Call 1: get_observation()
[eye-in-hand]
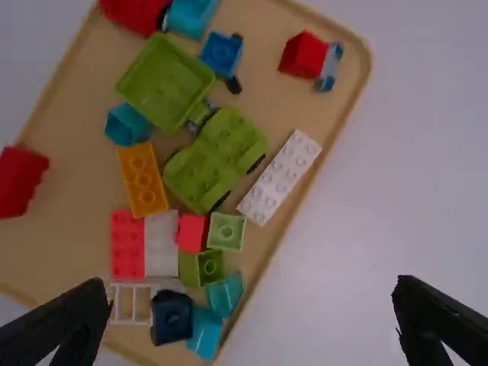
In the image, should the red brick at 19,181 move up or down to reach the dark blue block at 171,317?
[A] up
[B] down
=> B
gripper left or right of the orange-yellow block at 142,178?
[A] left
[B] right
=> B
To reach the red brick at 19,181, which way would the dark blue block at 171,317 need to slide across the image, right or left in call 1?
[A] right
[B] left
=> B
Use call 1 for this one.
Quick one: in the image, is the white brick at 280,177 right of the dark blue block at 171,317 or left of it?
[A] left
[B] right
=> B
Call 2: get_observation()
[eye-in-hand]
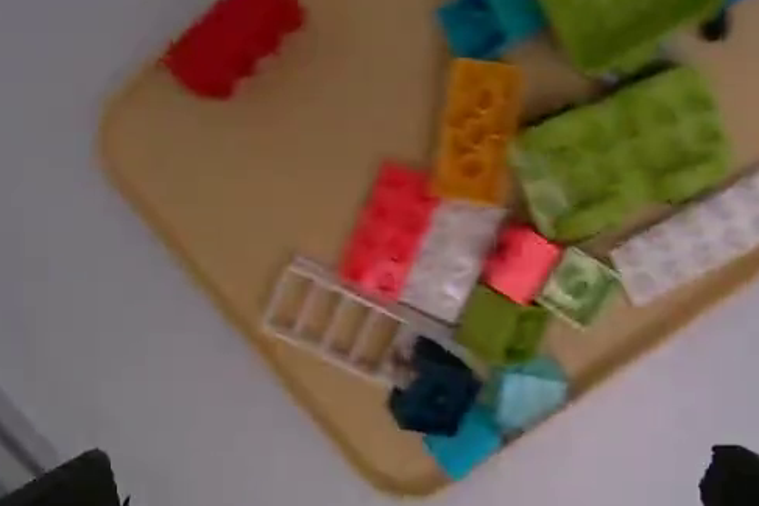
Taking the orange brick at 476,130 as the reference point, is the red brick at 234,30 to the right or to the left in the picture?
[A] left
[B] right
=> A
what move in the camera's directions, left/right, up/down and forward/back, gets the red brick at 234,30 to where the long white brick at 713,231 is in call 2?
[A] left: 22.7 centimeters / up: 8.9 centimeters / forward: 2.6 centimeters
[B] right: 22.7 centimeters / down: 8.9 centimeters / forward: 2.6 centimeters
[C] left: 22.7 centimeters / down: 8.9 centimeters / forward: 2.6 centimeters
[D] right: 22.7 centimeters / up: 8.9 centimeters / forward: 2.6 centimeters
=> B
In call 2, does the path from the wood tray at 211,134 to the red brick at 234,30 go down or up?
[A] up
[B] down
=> A
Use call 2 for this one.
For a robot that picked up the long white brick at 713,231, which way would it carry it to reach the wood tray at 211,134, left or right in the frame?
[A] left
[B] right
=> A
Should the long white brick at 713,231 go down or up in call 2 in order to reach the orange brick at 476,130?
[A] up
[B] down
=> A
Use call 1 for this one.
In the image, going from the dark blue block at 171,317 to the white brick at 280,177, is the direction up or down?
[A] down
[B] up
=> B
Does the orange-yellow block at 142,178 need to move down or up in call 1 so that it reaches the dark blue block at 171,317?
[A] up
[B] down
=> B
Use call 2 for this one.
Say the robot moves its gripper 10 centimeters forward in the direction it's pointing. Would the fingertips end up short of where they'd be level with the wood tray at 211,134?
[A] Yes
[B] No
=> A
